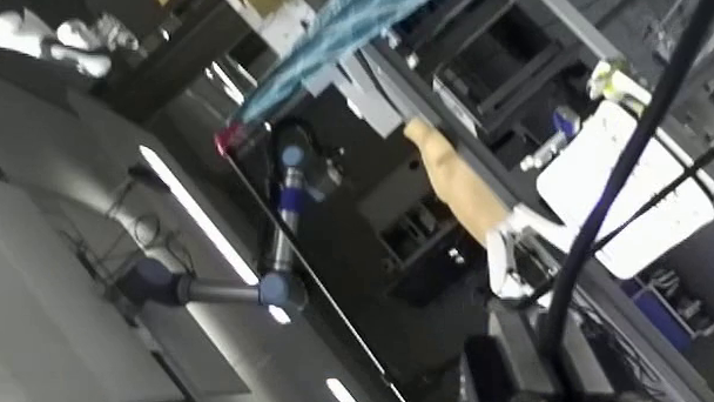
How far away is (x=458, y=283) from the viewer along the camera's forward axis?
19.708 feet

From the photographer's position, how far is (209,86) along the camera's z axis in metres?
6.488

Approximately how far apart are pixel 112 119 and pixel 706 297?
14.005 ft

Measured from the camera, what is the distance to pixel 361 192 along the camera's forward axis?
6.216 m

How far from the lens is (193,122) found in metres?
6.513

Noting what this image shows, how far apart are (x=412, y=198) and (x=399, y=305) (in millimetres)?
775

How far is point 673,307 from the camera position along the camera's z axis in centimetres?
530.9

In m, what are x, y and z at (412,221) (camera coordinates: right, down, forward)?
(0.402, 0.153, 6.106)

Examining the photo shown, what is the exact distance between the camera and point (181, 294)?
5194mm

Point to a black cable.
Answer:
[620, 165]

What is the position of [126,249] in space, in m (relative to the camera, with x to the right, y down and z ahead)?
(-1.430, 0.311, 5.362)

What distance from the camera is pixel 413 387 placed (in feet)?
19.879

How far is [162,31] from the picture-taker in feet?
19.912
